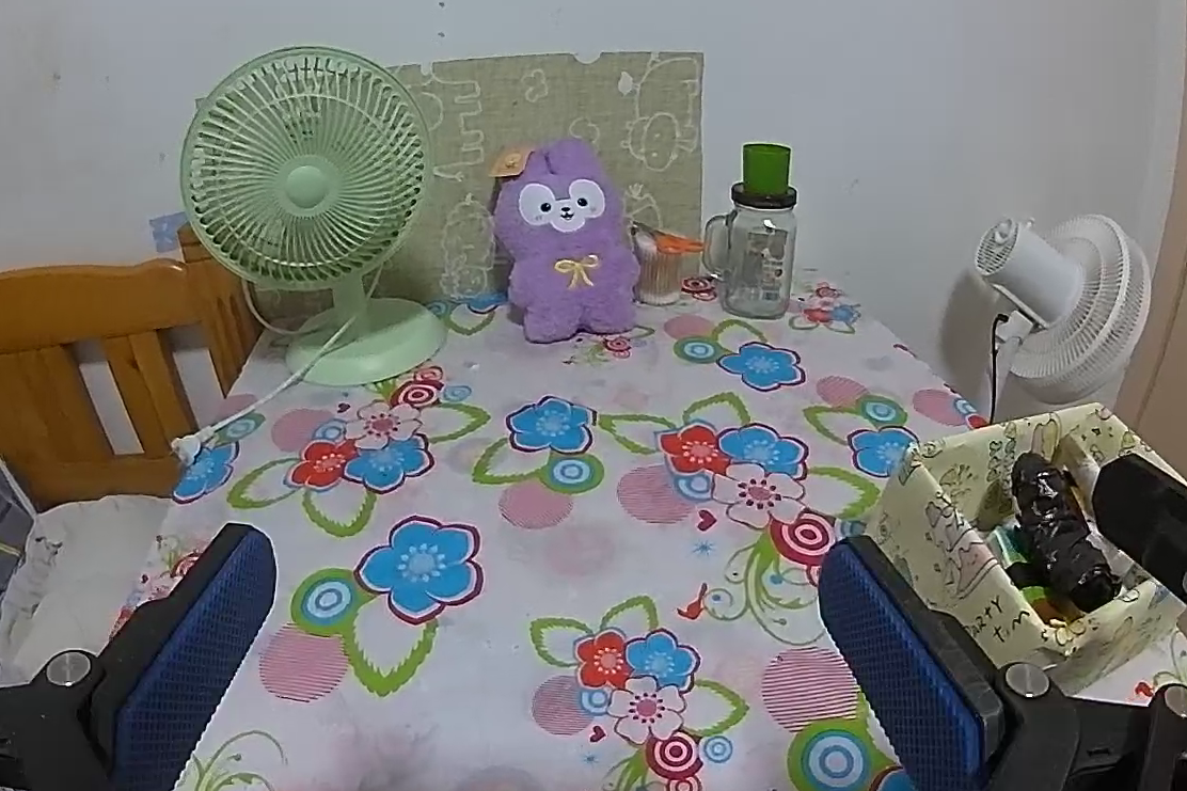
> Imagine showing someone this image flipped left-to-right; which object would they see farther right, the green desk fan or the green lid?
The green desk fan.
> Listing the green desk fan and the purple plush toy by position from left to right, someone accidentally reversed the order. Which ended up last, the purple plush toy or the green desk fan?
The green desk fan.
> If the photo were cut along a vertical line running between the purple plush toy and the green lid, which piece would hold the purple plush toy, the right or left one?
Left.
